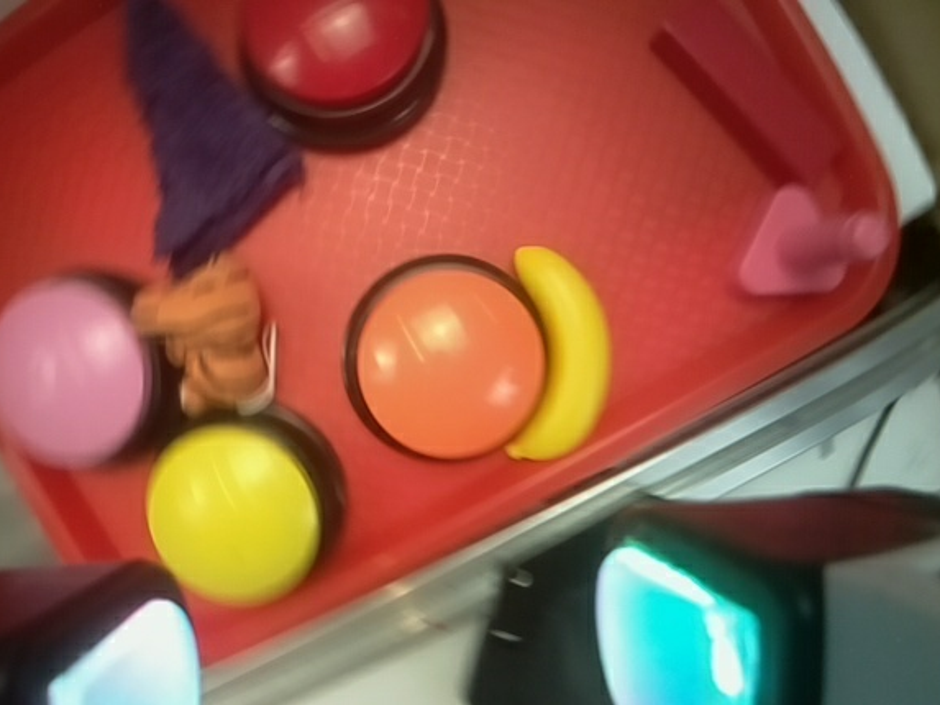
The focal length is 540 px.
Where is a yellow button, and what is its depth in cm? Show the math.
Location: (230, 504)
Endpoints: (233, 427), (233, 602)
Size in pixels = 602 - 427 = 175 px
Actual size ≈ 7.2 cm
Distance = focal length × actual size / size in pixels = 540 × 7.2 / 175 = 22.2 cm
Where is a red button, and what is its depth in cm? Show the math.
Location: (328, 53)
Endpoints: (248, 54), (419, 54)
Size in pixels = 419 - 248 = 171 px
Actual size ≈ 6.4 cm
Distance = focal length × actual size / size in pixels = 540 × 6.4 / 171 = 20.2 cm
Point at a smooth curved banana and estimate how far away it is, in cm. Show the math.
Location: (570, 310)
Endpoints: (556, 456), (566, 261)
Size in pixels = √((566 - 556)² + (456 - 261)²) = 195 px
Actual size ≈ 8.0 cm
Distance = focal length × actual size / size in pixels = 540 × 8.0 / 195 = 22.2 cm
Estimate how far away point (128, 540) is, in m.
0.246
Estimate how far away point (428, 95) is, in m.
0.216
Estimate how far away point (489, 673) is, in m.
0.227
